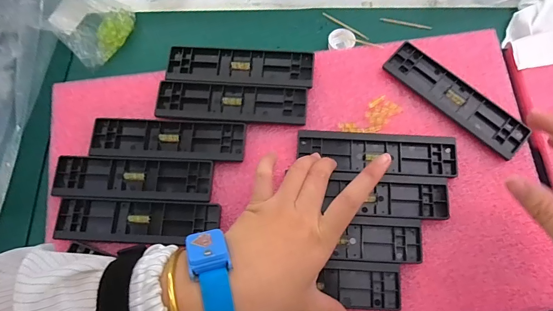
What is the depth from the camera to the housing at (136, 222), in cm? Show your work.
Edges: (56, 219), (220, 225)
Actual size parallel to the image plane ≈ 15.9 cm
Size in pixels = sqrt((220 - 56)^2 + (225 - 219)^2) = 164 px
Focal length ≈ 350 px
Depth = focal length * actual size / size in pixels = 350 * 15.9 / 164 = 33.9 cm
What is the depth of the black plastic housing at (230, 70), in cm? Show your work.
Edges: (168, 62), (313, 71)
Actual size parallel to the image plane ≈ 15.9 cm
Size in pixels = sqrt((313 - 168)^2 + (71 - 62)^2) = 145 px
Depth = focal length * actual size / size in pixels = 350 * 15.9 / 145 = 38.4 cm
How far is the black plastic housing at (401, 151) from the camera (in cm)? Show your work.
Edges: (297, 150), (456, 158)
Actual size parallel to the image plane ≈ 16.2 cm
Size in pixels = sqrt((456 - 297)^2 + (158 - 150)^2) = 159 px
Depth = focal length * actual size / size in pixels = 350 * 16.2 / 159 = 35.7 cm
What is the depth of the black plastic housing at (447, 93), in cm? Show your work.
Edges: (393, 53), (520, 146)
Actual size parallel to the image plane ≈ 16.7 cm
Size in pixels = sqrt((520 - 393)^2 + (146 - 53)^2) = 157 px
Depth = focal length * actual size / size in pixels = 350 * 16.7 / 157 = 37.2 cm
